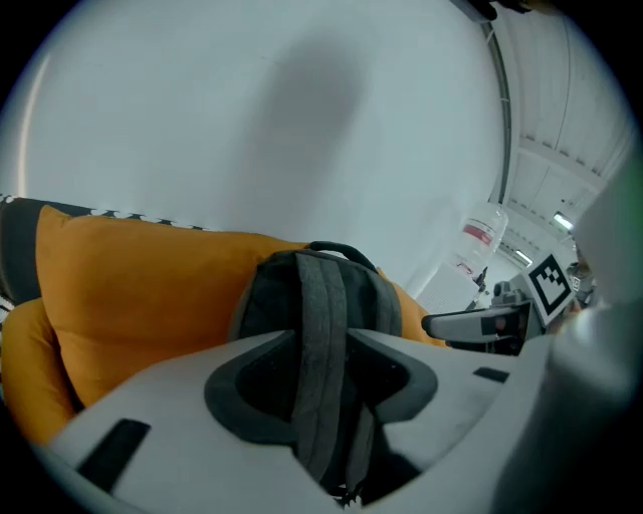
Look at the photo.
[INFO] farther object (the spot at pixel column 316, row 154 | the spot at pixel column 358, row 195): The spot at pixel column 358, row 195
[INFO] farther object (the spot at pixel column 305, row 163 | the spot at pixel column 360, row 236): The spot at pixel column 360, row 236
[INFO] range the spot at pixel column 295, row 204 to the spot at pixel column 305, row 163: 9.9 centimeters
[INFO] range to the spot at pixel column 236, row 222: 30.7 centimeters
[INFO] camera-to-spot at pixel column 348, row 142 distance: 32.1 centimeters
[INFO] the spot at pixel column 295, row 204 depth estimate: 35.3 centimeters
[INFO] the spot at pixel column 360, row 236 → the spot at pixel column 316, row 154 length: 30.2 centimeters
